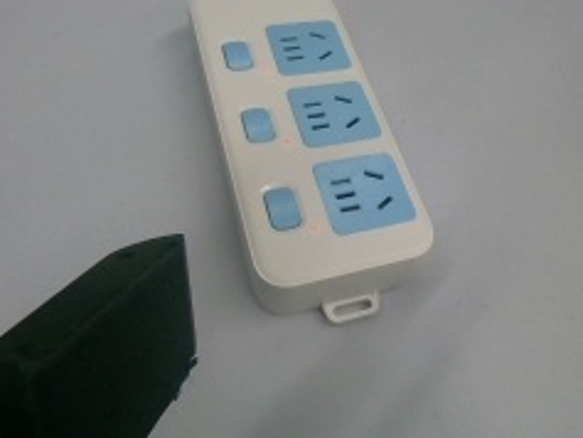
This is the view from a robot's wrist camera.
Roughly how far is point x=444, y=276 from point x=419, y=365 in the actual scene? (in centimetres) around 4.2 centimetres
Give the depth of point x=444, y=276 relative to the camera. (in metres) around 0.227 metres
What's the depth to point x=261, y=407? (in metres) around 0.199 metres
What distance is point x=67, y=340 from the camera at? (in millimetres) around 68 millimetres
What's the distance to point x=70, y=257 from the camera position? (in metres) around 0.229 metres
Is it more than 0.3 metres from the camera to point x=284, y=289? nope
